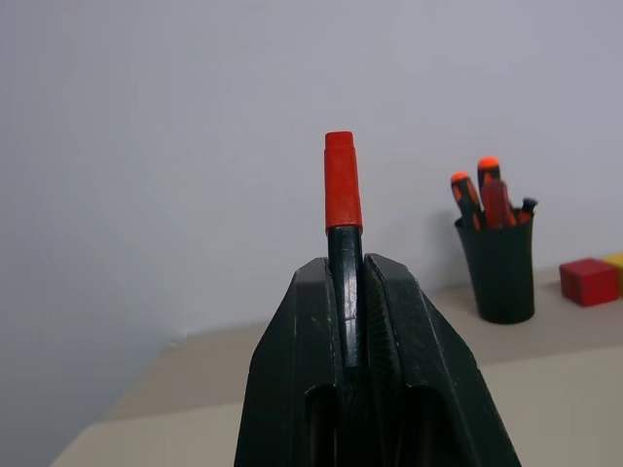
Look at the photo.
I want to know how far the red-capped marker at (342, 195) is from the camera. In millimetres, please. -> 106 millimetres.
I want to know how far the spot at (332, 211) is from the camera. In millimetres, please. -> 104 millimetres.
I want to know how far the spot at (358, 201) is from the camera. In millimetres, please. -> 106 millimetres.
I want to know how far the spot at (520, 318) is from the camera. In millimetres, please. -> 447 millimetres.
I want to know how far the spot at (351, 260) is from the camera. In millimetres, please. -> 94 millimetres.
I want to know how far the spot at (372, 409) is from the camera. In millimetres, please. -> 73 millimetres.
